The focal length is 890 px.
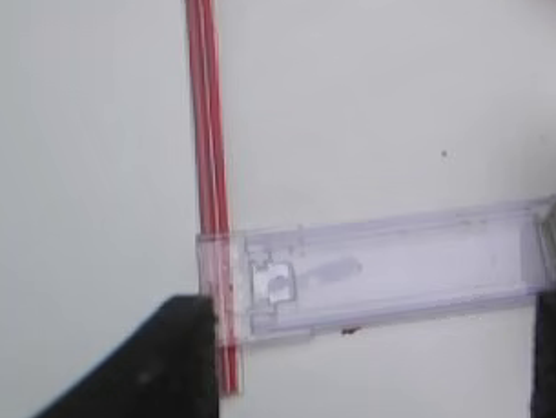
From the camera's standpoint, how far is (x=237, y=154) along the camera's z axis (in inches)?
13.06

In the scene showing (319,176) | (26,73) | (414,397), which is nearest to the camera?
(414,397)

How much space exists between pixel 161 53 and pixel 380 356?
14.1cm

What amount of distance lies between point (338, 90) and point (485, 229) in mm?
76

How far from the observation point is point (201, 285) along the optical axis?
0.32 meters

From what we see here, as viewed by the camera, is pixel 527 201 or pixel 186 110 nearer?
pixel 527 201

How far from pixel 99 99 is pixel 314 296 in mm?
111

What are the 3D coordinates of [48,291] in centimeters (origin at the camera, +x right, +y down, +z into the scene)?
(-7.9, 2.8, 32.6)

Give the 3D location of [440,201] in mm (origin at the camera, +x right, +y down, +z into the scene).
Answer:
(58, -2, 318)

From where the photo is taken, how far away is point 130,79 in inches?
13.56

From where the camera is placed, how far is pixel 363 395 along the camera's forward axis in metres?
0.30

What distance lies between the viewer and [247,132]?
334 millimetres

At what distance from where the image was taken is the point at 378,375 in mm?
305

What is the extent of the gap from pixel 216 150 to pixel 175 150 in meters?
0.01

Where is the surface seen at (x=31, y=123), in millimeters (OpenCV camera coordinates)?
(-91, -32, 344)

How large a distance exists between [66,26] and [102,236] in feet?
0.28

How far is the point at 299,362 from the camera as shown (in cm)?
30.9

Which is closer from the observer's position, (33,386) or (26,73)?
(33,386)

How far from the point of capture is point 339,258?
317mm

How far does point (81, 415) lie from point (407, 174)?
0.802ft

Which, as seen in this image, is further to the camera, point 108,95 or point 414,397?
point 108,95

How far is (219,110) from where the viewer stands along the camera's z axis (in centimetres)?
33.7

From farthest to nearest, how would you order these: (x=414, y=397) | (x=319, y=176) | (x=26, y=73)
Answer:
(x=26, y=73)
(x=319, y=176)
(x=414, y=397)
